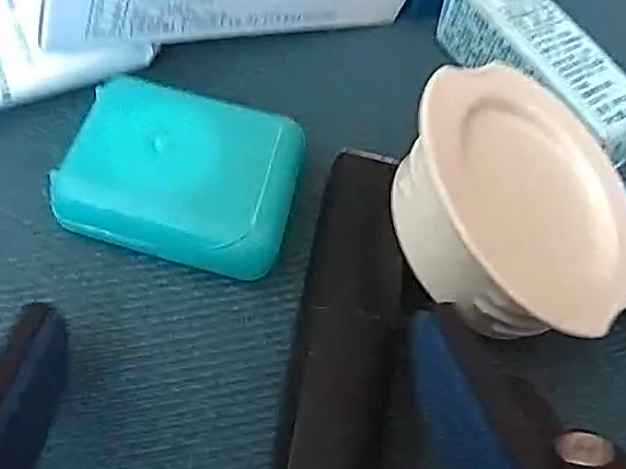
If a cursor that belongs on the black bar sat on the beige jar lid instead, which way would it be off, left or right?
right

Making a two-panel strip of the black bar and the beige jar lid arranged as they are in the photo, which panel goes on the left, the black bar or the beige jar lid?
the black bar

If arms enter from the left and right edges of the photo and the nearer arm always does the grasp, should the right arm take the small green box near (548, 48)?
yes

